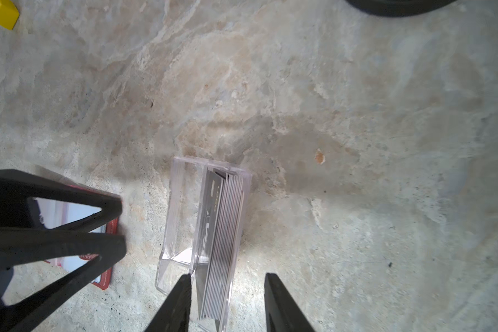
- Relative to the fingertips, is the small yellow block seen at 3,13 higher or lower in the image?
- Higher
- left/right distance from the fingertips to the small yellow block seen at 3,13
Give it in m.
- Left 0.308 meters
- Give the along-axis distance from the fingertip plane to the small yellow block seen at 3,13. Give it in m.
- 0.274 meters
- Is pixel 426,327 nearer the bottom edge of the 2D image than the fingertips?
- Yes
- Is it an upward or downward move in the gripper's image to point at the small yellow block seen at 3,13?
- Up
